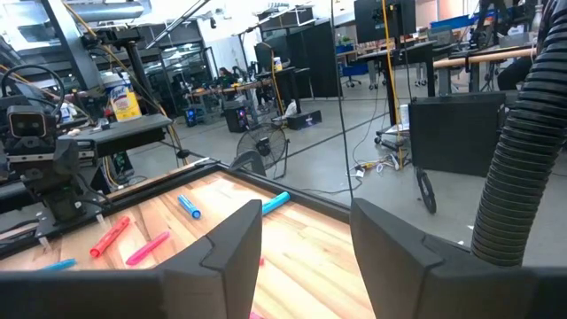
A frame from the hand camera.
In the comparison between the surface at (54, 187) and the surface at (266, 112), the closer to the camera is the surface at (54, 187).
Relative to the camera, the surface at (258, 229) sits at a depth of 0.1m.
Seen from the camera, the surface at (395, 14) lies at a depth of 2.3m.
